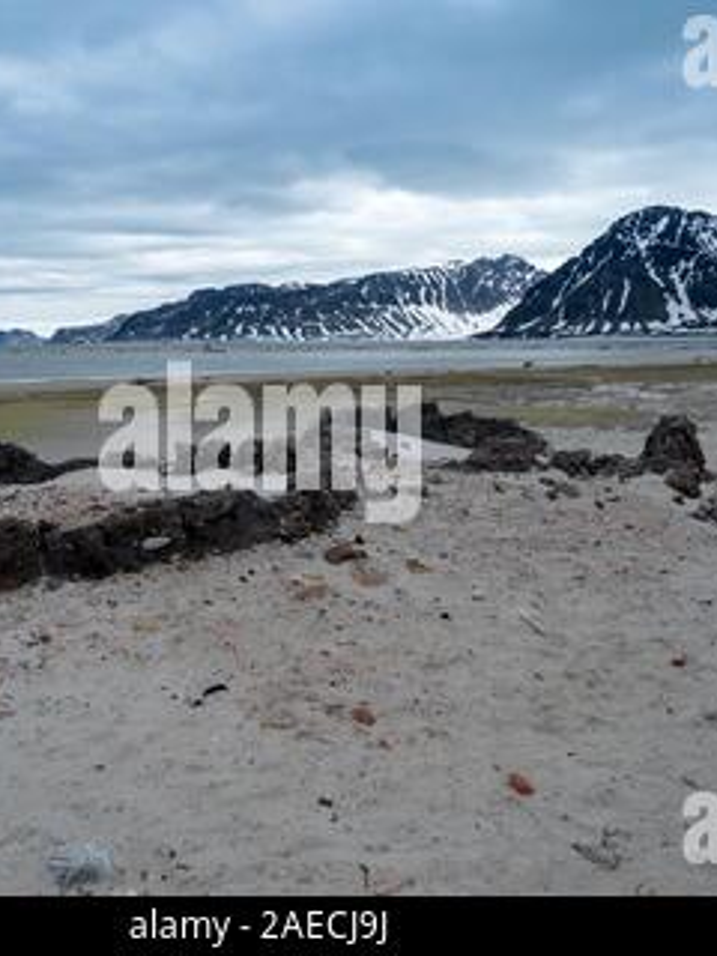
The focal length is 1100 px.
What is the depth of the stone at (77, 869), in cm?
609.0
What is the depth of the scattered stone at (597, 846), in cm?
626.6
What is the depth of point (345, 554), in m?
10.422
